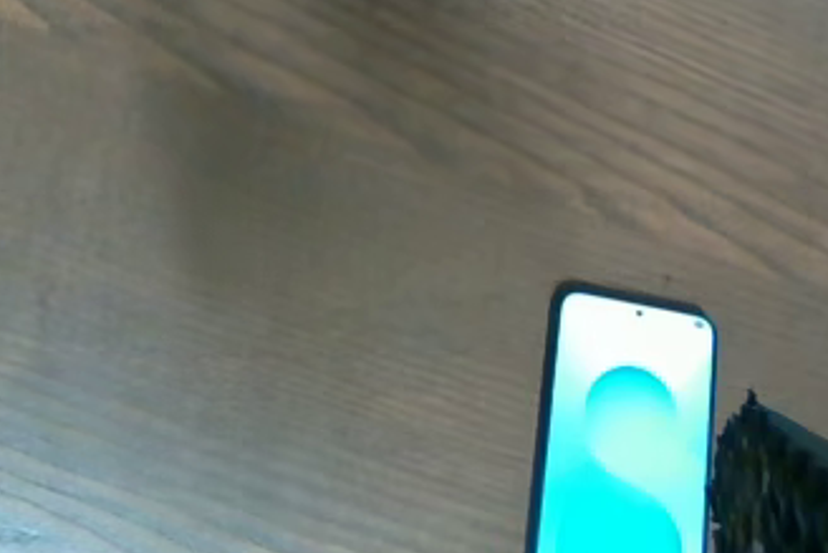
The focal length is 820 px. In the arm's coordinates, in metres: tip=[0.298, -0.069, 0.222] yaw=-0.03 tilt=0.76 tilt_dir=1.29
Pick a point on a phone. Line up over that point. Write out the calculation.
Phone: at (617, 536)
Spot straight below the gripper: (184, 405)
Offset right in the image ≈ 0.174 m
Offset up in the image ≈ -0.050 m
Image right, in the arm's axes = (cos(yaw), sin(yaw)) = (cos(-0.03), sin(-0.03)) = (1.000, -0.030)
Image up, in the arm's axes = (-sin(yaw), cos(yaw)) = (0.030, 1.000)
Move = offset right * image right + offset up * image up = 0.174 * (1.000, -0.030) + (-0.050) * (0.030, 1.000) = (0.172, -0.055) m
Target = tip + move = (0.298, -0.069) + (0.172, -0.055) = (0.470, -0.124) m
Length of the move = sqrt(0.172^2 + (-0.055)^2) = 0.181 m
Lined up before moving (within 0.02 m)? 0.181 >= 0.02, so no
